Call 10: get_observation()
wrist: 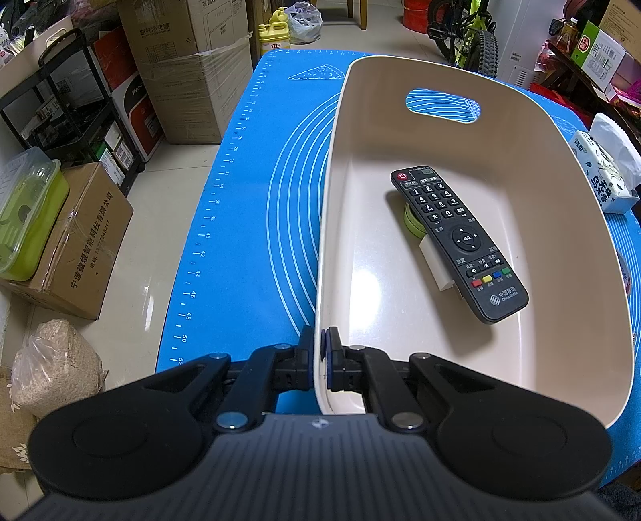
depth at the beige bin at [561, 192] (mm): 193
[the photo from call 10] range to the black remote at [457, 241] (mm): 213
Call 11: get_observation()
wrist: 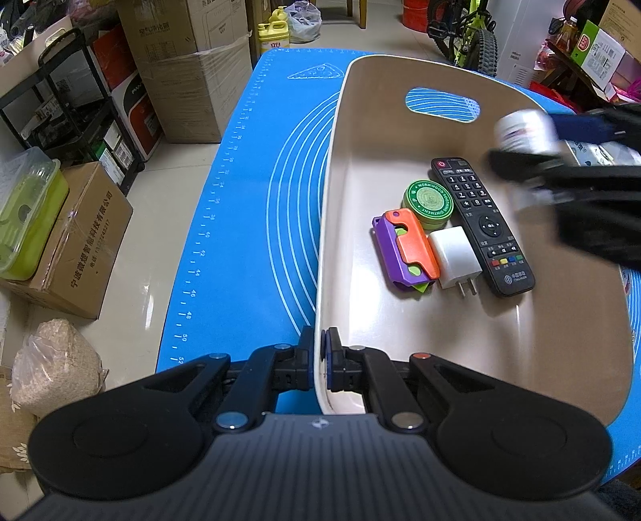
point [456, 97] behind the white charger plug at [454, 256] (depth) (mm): 153
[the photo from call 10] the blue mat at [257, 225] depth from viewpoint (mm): 271
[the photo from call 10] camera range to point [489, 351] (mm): 213
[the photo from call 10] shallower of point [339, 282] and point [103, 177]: point [339, 282]
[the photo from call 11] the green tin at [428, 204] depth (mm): 258
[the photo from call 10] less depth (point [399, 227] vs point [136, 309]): point [399, 227]
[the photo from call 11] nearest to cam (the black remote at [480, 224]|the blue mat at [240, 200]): black remote
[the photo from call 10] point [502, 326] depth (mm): 221
